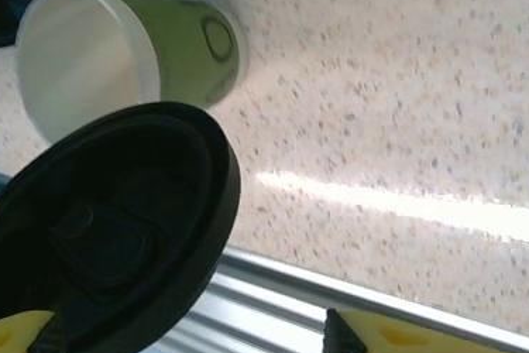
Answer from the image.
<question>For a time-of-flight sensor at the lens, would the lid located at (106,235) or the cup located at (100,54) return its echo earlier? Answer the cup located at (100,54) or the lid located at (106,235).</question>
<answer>the lid</answer>
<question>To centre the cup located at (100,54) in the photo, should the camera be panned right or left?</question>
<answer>left</answer>
